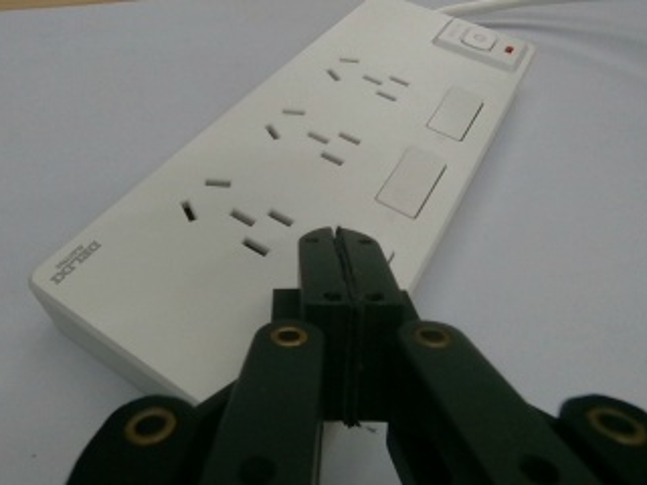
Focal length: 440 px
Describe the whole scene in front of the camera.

A white power strip with several sets of slots lies diagonally on a pale surface, with a white cord leading off at the top. A dark gripper with brass-coloured rings at its joints reaches in from the bottom of the view.

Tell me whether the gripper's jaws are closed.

Yes, the two jaws are pressed together.

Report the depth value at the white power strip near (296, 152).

147 mm

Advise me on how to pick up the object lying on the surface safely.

Unplug it first, then grip it firmly by its long sides, keeping the fingers clear of the slots and not pulling on the cord.

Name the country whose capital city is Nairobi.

Kenya

